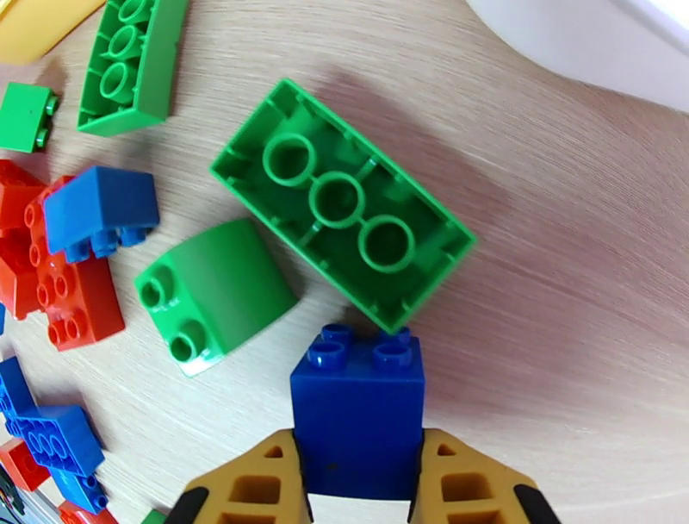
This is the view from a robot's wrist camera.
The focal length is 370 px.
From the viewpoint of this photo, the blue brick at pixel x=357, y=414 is 80 millimetres away.
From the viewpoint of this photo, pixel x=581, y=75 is 80 millimetres away.
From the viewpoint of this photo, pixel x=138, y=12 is 81 millimetres away.
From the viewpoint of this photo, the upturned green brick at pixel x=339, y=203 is 91 millimetres away.
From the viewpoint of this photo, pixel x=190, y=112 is 106 millimetres away.
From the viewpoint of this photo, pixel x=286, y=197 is 96 millimetres away.
